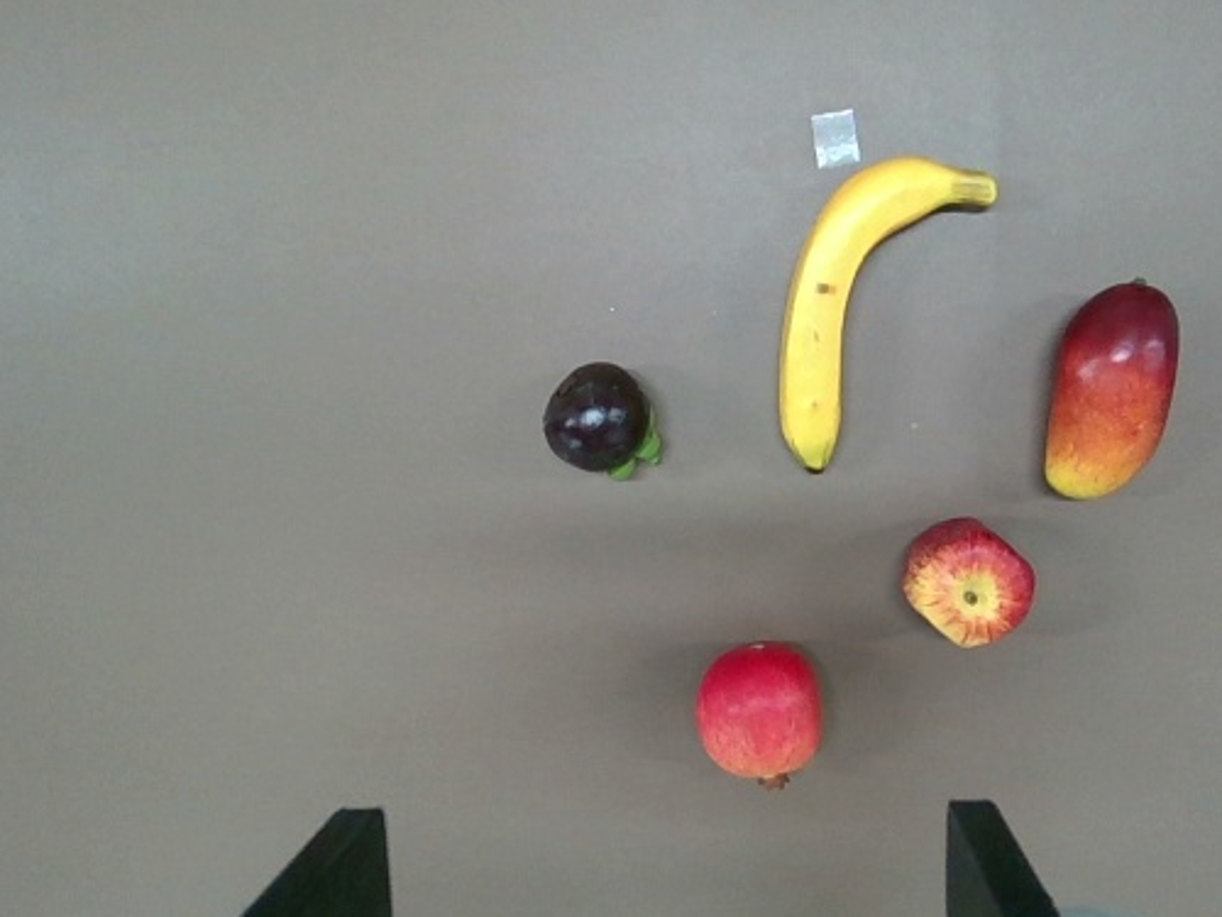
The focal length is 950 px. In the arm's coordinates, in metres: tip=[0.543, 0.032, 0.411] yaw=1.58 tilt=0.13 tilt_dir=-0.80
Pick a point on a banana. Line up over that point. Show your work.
Banana: at (890, 194)
Spot straight below the gripper: (783, 445)
Gap right in the image: about 0.061 m
Gap up in the image: about 0.142 m
Image right, in the arm's axes = (cos(yaw), sin(yaw)) = (cos(1.58), sin(1.58)) = (-0.009, 1.000)
Image up, in the arm's axes = (-sin(yaw), cos(yaw)) = (-1.000, -0.009)
Move = gap right * image right + gap up * image up = 0.061 * (-0.009, 1.000) + 0.142 * (-1.000, -0.009) = (-0.143, 0.060) m
Target = tip + move = (0.543, 0.032) + (-0.143, 0.060) = (0.400, 0.092) m
Distance to move = sqrt((-0.143)^2 + 0.060^2) = 0.155 m
Already lined up (within 0.02 m)? 0.155 >= 0.02, so no
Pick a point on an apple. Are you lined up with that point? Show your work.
Apple: at (966, 580)
Spot straight below the gripper: (783, 445)
Gap right in the image: about 0.101 m
Gap up in the image: about -0.065 m
Image right, in the arm's axes = (cos(yaw), sin(yaw)) = (cos(1.58), sin(1.58)) = (-0.009, 1.000)
Image up, in the arm's axes = (-sin(yaw), cos(yaw)) = (-1.000, -0.009)
Move = gap right * image right + gap up * image up = 0.101 * (-0.009, 1.000) + (-0.065) * (-1.000, -0.009) = (0.064, 0.102) m
Target = tip + move = (0.543, 0.032) + (0.064, 0.102) = (0.607, 0.134) m
Distance to move = sqrt(0.064^2 + 0.102^2) = 0.120 m
Lined up (within 0.02 m)? 0.120 >= 0.02, so no
